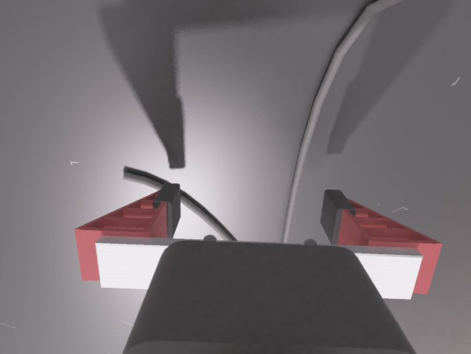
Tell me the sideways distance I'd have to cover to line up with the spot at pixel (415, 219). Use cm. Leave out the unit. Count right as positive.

11.2

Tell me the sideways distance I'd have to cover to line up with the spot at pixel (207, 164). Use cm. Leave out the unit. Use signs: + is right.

-2.3

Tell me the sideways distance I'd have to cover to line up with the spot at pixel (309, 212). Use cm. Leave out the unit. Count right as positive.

3.8

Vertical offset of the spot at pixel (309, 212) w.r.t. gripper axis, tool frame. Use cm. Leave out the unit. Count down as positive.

2.0

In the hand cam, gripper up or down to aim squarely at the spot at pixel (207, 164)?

up

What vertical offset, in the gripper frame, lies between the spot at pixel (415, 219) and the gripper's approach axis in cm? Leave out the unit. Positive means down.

3.1

